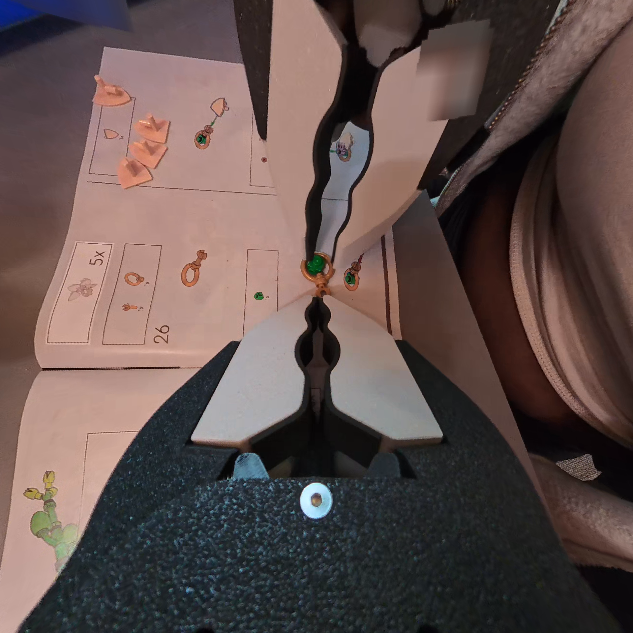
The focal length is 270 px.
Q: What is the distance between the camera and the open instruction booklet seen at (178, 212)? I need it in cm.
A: 14.8 centimeters
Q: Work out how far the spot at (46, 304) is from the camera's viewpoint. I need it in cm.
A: 12.8 centimeters
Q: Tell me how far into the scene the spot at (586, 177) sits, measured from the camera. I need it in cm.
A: 14.0 centimeters
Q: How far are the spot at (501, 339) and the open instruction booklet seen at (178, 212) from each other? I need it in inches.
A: 9.3 inches
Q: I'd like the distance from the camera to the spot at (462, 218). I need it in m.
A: 0.235 meters
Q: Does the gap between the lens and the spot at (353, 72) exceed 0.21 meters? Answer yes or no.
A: No
